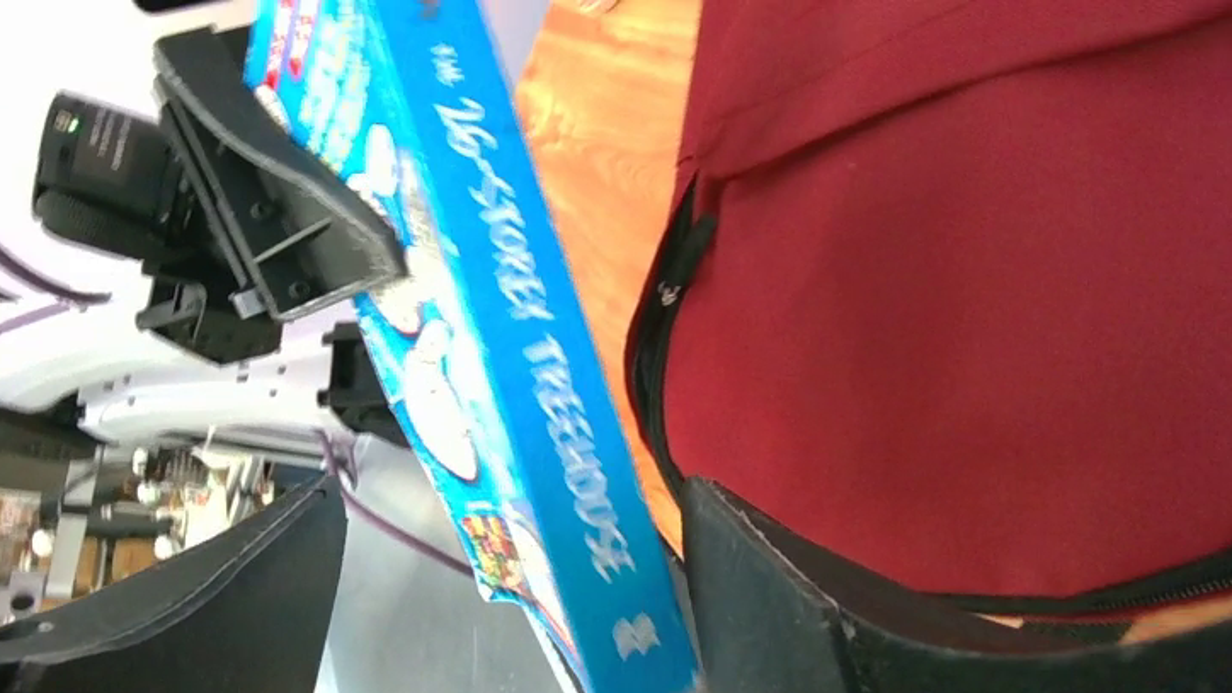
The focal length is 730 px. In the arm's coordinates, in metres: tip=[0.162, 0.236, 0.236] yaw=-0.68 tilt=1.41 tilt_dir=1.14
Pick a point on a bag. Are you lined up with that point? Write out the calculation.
Bag: pixel (955, 290)
Where the gripper would land if it went straight down: (936, 570)
Error right in the picture ≈ 0.033 m
Error up in the picture ≈ 0.080 m
Picture right, in the arm's axes = (cos(yaw), sin(yaw)) = (cos(-0.68), sin(-0.68)) = (0.778, -0.629)
Picture up, in the arm's axes = (-sin(yaw), cos(yaw)) = (0.629, 0.778)
Move = error right · picture right + error up · picture up = 0.033 · (0.778, -0.629) + 0.080 · (0.629, 0.778) = (0.076, 0.041) m
New position = tip + move = (0.162, 0.236) + (0.076, 0.041) = (0.238, 0.277) m
Length of the move = √(0.076² + 0.041²) = 0.086 m
Lined up (within 0.02 m)? 0.086 ≥ 0.02, so no
